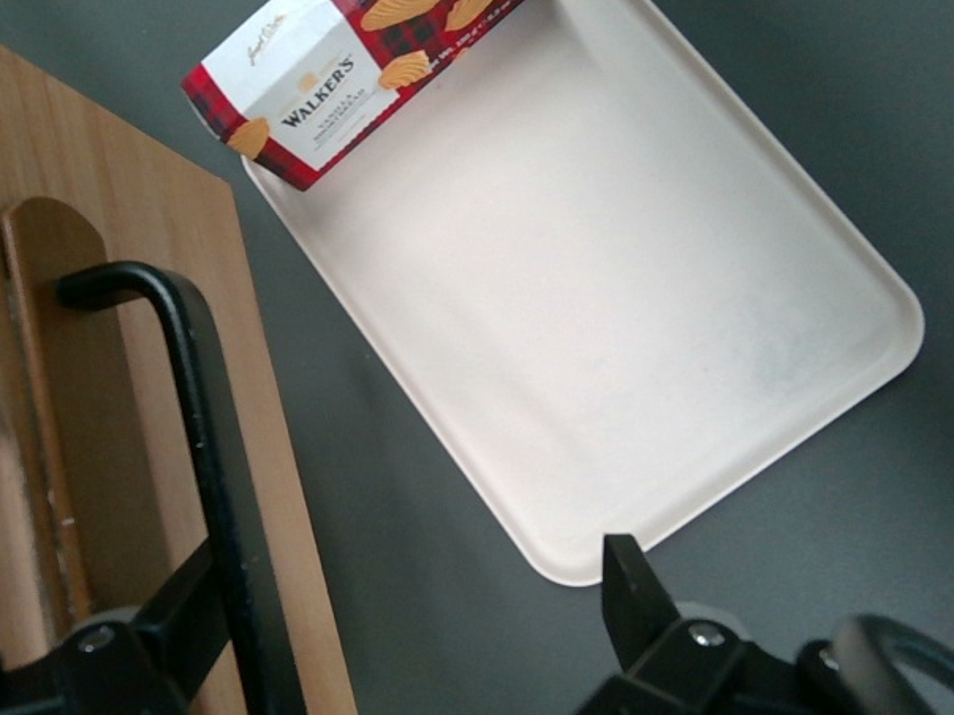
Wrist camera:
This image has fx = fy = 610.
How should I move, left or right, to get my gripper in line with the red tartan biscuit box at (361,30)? For the red tartan biscuit box at (361,30), it's left.
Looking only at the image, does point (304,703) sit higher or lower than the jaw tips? In the image, point (304,703) appears lower than the jaw tips.
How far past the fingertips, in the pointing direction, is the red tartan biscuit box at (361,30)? Still 0.198 metres.
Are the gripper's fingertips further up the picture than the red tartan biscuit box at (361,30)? No.
